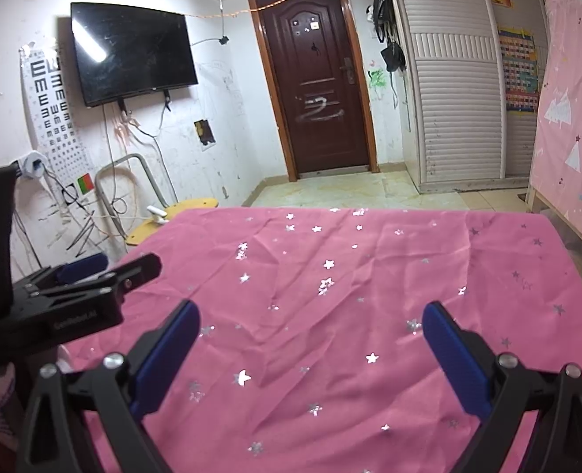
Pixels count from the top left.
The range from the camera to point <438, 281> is 0.204 metres.
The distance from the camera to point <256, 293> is 0.248 metres.
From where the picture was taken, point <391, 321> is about 0.184 metres away.
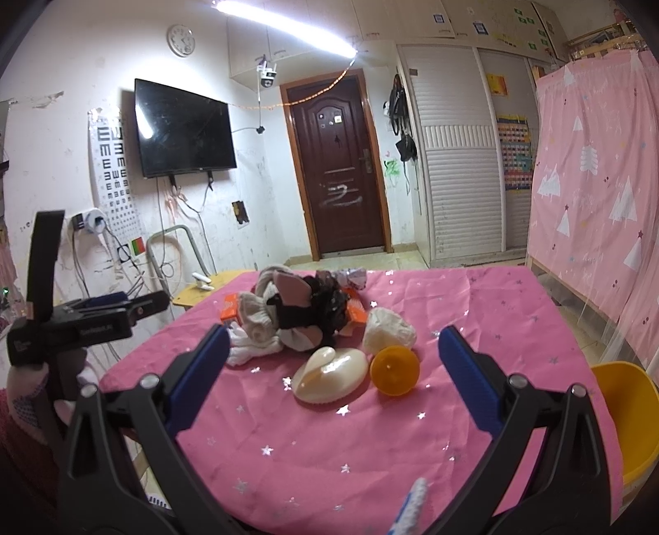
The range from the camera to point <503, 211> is 1.844 metres.
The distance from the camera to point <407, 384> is 0.183 metres.
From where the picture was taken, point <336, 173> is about 2.620 metres away.
